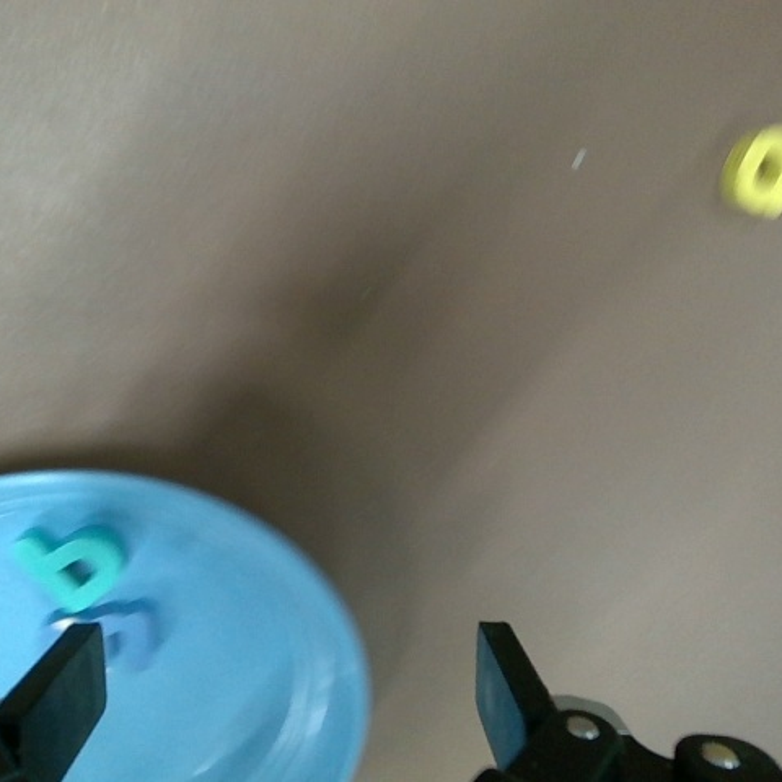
What lateral offset do the fingertips have to make up to be aligned with the blue plate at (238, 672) in meters? Just the number. Use signs: + is right. Answer: -0.024
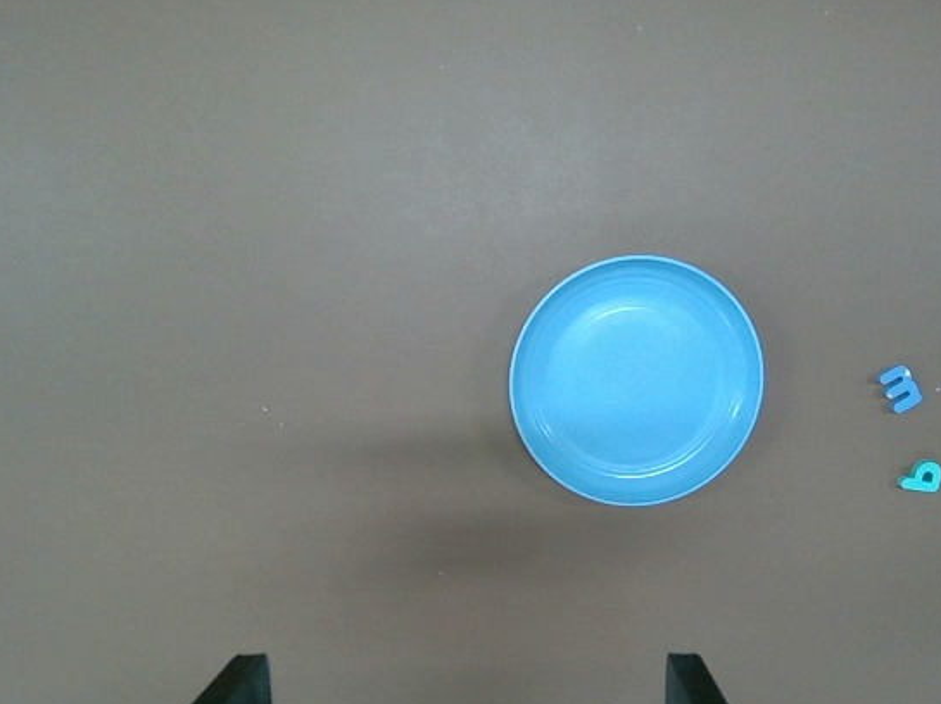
What lateral offset do the fingertips have to make up to be aligned with the blue plate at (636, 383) in meters? Just the number. Count right as positive. Answer: 0.108
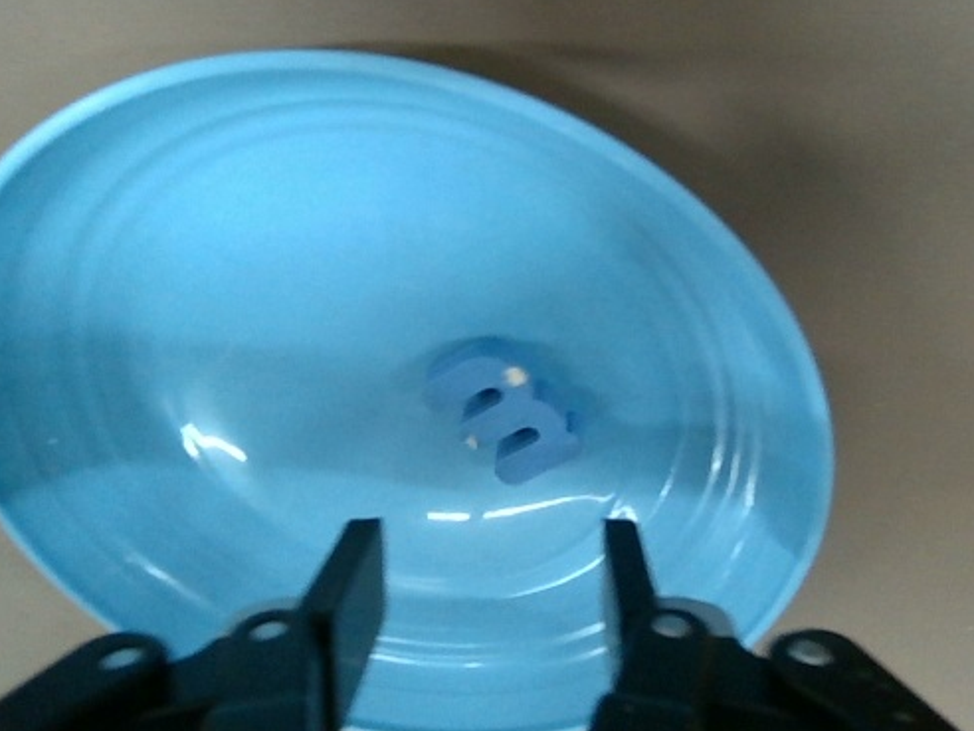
What lateral offset do the fingertips have to make up to be aligned with the blue plate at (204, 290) in meters? Just the number. Positive means right. Answer: -0.065
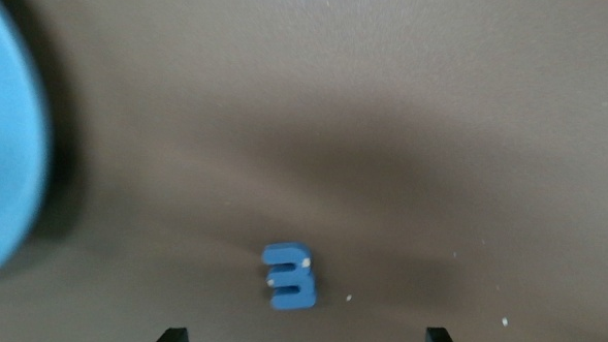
What lateral offset do the fingertips have to make up to be aligned with the blue plate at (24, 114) in meters? Just the number. Positive means right. Answer: -0.131
